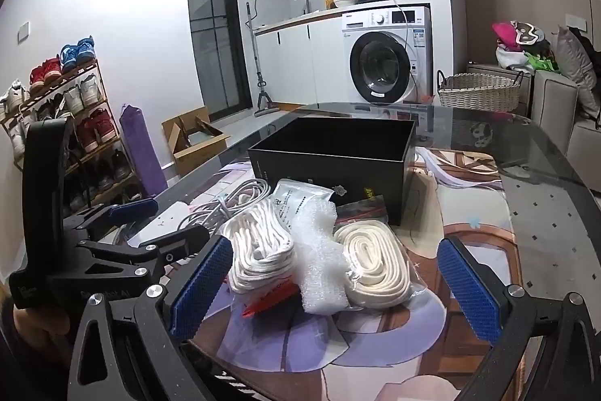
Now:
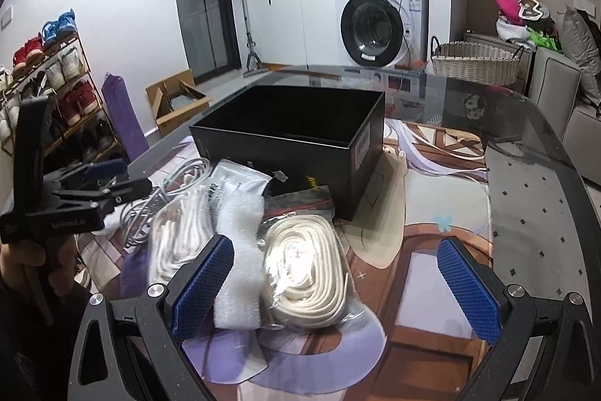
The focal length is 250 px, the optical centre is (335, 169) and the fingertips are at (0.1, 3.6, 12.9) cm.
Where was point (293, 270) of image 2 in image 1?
[365, 261]
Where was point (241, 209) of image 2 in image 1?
[320, 212]
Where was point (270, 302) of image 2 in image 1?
[350, 287]
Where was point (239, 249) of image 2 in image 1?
[323, 242]
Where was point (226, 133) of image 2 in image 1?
[286, 154]
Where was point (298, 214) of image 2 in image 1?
[358, 221]
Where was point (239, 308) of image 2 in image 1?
[331, 289]
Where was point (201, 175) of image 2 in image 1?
[261, 193]
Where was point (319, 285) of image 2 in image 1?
[389, 270]
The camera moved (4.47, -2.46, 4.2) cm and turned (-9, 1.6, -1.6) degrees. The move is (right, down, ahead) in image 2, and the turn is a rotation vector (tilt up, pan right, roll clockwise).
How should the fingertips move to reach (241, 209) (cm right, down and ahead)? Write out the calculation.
Same point in image 1: (320, 212)
Lens distortion: too large to triangulate
Depth ~ 15.9 cm
Right of the camera ~ -6.4 cm
Down from the camera ~ 2.7 cm
Offset = (right, down, depth) - fingertips = (-6.4, 2.7, 15.9) - (0.1, 3.6, 12.9) = (-6.5, -0.9, 3.0) cm
Would the fingertips close on that exact spot? no
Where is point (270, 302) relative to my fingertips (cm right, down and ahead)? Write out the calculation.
Same point in image 1: (350, 287)
Lens distortion: too large to triangulate
Depth ~ 13.4 cm
Right of the camera ~ -4.0 cm
Down from the camera ~ 8.2 cm
Offset = (right, down, depth) - fingertips = (-4.0, 8.2, 13.4) - (0.1, 3.6, 12.9) = (-4.1, 4.6, 0.5) cm
Would the fingertips close on that exact spot? no
